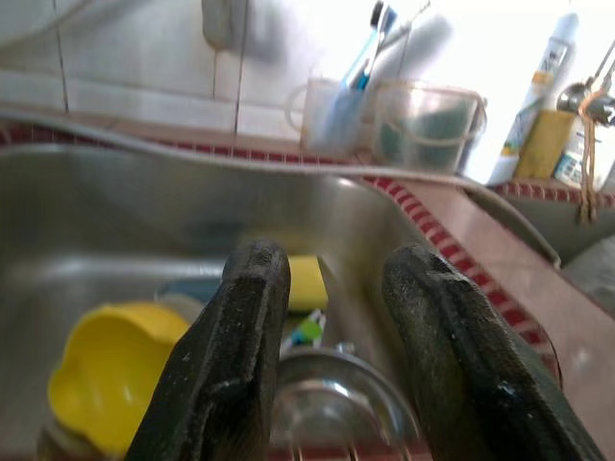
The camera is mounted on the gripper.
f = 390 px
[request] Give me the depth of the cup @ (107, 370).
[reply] Around 10.2 in.
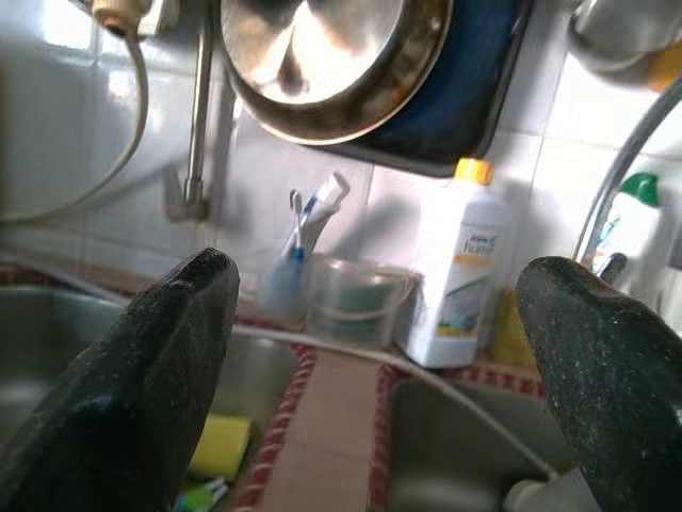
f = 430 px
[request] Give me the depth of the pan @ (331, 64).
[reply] Around 17.1 in.
